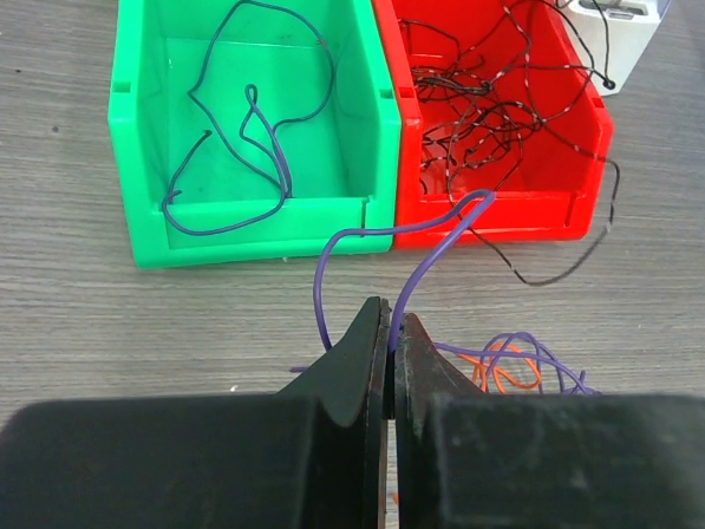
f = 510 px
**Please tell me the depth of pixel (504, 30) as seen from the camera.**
34.4 centimeters

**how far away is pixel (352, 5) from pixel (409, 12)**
8.2 centimeters

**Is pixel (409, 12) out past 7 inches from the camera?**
Yes

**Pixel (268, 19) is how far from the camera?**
32.4 centimeters

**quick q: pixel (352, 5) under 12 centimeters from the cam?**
No

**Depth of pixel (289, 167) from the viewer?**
30.4 centimeters

